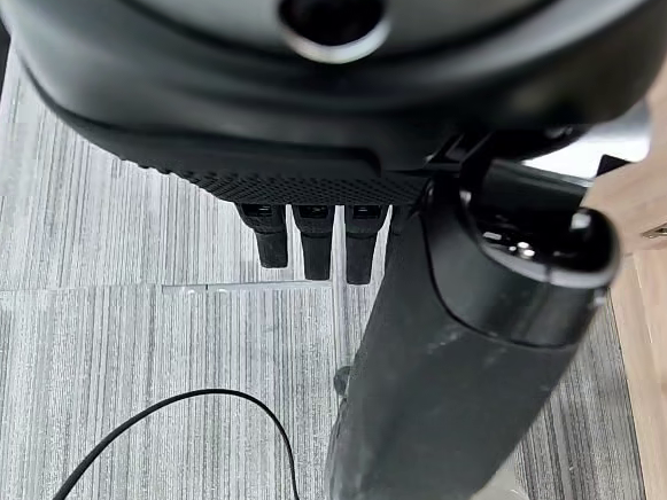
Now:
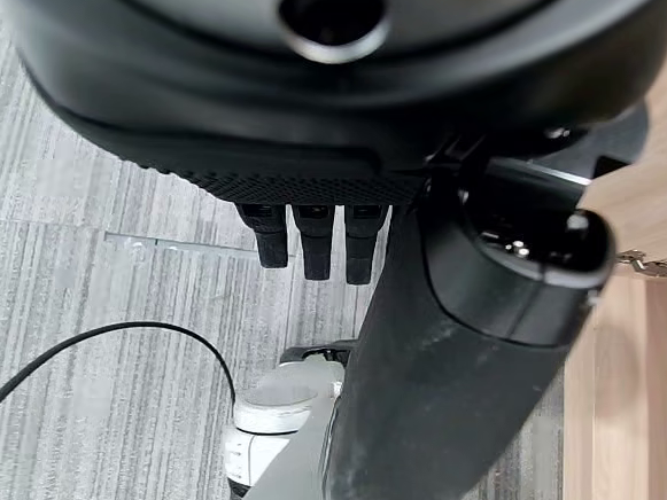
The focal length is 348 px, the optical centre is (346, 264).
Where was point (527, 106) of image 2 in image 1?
on the gripper
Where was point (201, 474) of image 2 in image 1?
out of view
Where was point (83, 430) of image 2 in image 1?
[165, 470]
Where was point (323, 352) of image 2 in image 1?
hidden
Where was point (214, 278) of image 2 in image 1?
[262, 312]
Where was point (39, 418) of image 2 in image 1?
[125, 464]
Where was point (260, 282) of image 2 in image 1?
[304, 310]
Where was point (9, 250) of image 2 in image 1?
[81, 314]
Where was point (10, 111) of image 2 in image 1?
[66, 192]
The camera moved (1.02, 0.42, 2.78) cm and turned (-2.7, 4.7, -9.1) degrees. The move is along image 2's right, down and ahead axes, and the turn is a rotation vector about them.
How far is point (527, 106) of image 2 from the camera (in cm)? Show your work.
Match in image 1: it moves with the camera, so can't triangulate
Estimated depth ≈ 5.2 cm
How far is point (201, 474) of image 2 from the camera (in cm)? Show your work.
Match in image 1: out of view, so can't triangulate
Estimated depth ≈ 54.9 cm
